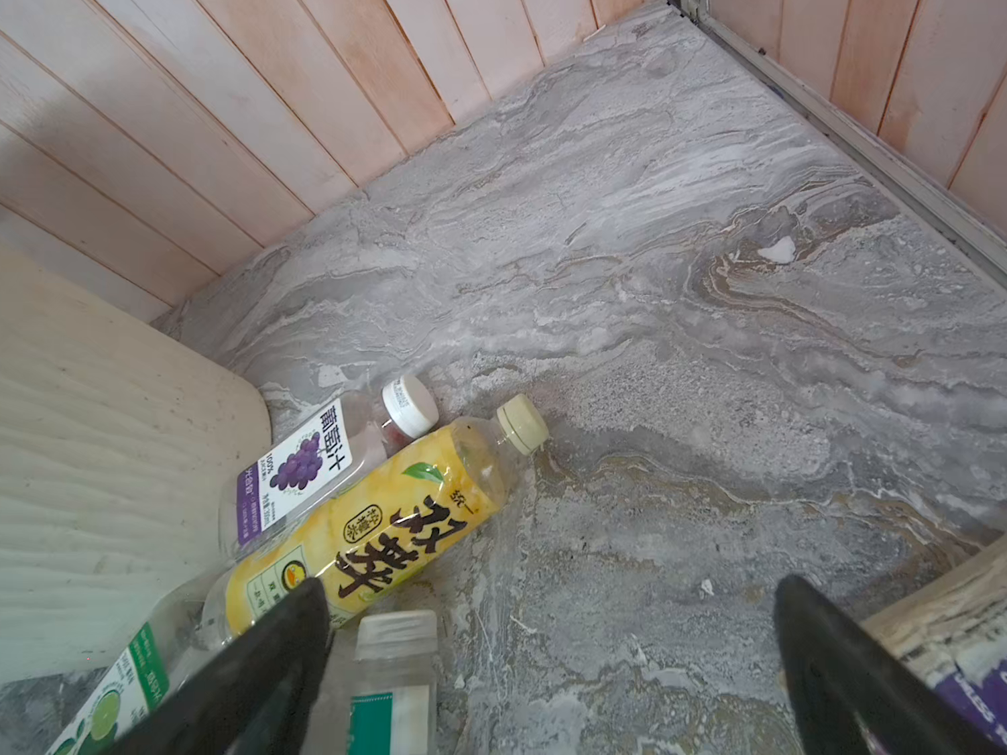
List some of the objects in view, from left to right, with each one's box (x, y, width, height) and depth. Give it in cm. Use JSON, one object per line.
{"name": "yellow label plastic bottle", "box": [205, 395, 343, 245], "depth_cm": 23.8}
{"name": "clear bottle white cap", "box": [355, 609, 82, 51], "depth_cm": 22.9}
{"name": "clear bottle white cap", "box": [382, 375, 57, 64], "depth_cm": 29.2}

